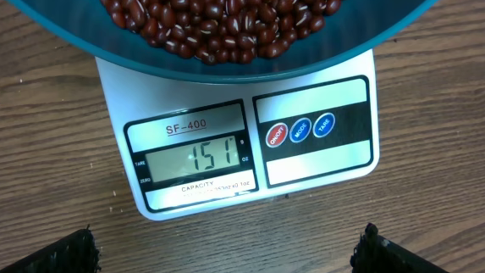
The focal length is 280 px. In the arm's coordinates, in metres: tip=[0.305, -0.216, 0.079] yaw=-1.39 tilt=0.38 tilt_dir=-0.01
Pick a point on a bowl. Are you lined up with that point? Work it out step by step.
Bowl: pixel (371, 17)
Where the gripper would land: (221, 194)
Gap right in the picture: about 0.047 m
Gap up in the picture: about 0.079 m
Picture right, in the arm's axes = (cos(yaw), sin(yaw)) = (cos(-1.39), sin(-1.39)) = (0.180, -0.984)
Picture up, in the arm's axes = (-sin(yaw), cos(yaw)) = (0.984, 0.180)
Move = gap right * picture right + gap up * picture up = 0.047 * (0.180, -0.984) + 0.079 * (0.984, 0.180) = (0.086, -0.032) m
Target = tip + move = (0.305, -0.216) + (0.086, -0.032) = (0.391, -0.248) m
Distance to move = sqrt(0.086^2 + (-0.032)^2) = 0.092 m
Lined up (within 0.02 m)? 0.092 >= 0.02, so no
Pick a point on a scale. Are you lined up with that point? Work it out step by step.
Scale: pixel (226, 145)
Where the gripper would land: (221, 194)
Gap right in the picture: about 0.002 m
Gap up in the picture: about 0.030 m
Picture right, in the arm's axes = (cos(yaw), sin(yaw)) = (cos(-1.39), sin(-1.39)) = (0.180, -0.984)
Picture up, in the arm's axes = (-sin(yaw), cos(yaw)) = (0.984, 0.180)
Move = gap right * picture right + gap up * picture up = 0.002 * (0.180, -0.984) + 0.030 * (0.984, 0.180) = (0.030, 0.003) m
Target = tip + move = (0.305, -0.216) + (0.030, 0.003) = (0.335, -0.213) m
Distance to move = sqrt(0.030^2 + 0.003^2) = 0.030 m
Lined up (within 0.02 m)? 0.030 >= 0.02, so no
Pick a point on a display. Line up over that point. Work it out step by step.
Display: pixel (206, 156)
Where the gripper would land: (221, 194)
Gap right in the picture: about -0.009 m
Gap up in the picture: about 0.023 m
Picture right, in the arm's axes = (cos(yaw), sin(yaw)) = (cos(-1.39), sin(-1.39)) = (0.180, -0.984)
Picture up, in the arm's axes = (-sin(yaw), cos(yaw)) = (0.984, 0.180)
Move = gap right * picture right + gap up * picture up = -0.009 * (0.180, -0.984) + 0.023 * (0.984, 0.180) = (0.021, 0.013) m
Target = tip + move = (0.305, -0.216) + (0.021, 0.013) = (0.326, -0.203) m
Distance to move = sqrt(0.021^2 + 0.013^2) = 0.025 m
Already lined up (within 0.02 m)? 0.025 >= 0.02, so no
